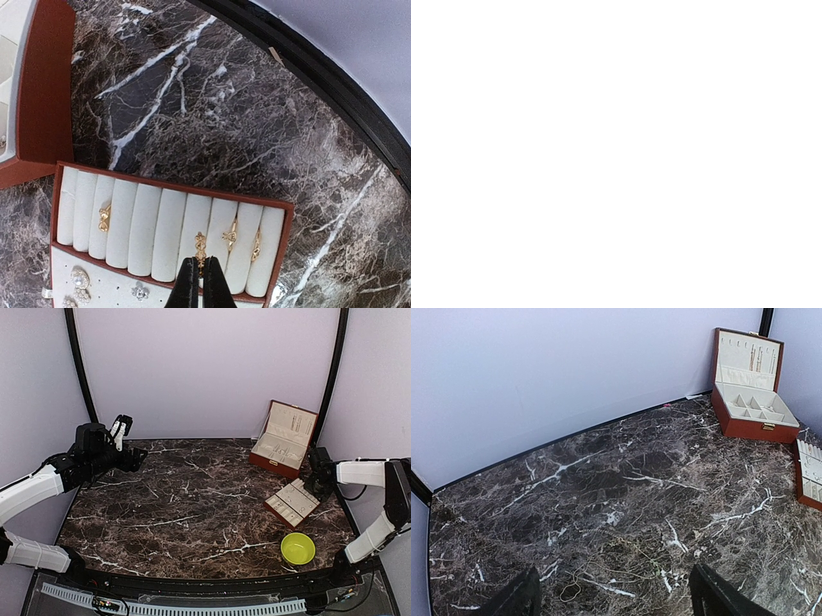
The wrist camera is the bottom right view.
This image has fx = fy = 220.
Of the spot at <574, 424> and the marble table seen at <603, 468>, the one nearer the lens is the marble table seen at <603, 468>.
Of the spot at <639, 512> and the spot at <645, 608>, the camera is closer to the spot at <645, 608>.
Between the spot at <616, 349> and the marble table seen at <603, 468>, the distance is 10.7 inches.
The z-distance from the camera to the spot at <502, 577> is 12.2 inches.
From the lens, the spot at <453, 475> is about 18.6 inches away.
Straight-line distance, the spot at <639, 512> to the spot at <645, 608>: 6.6 inches.
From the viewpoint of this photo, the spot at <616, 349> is 18.1 inches away.
